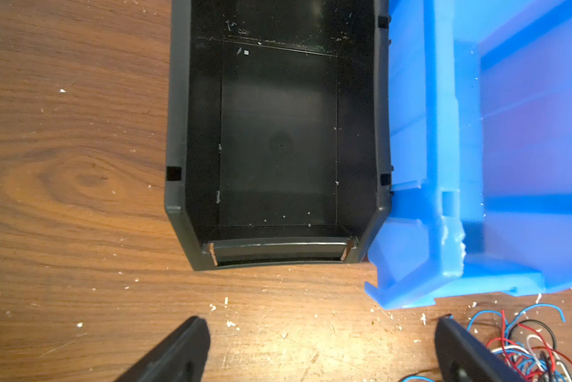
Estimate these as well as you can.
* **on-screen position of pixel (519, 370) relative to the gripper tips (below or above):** below
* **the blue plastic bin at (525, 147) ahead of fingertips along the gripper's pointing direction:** 5 in
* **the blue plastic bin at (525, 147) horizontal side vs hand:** right
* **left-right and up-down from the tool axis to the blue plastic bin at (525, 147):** right 7 in, up 1 in
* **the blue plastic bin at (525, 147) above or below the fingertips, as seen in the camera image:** above
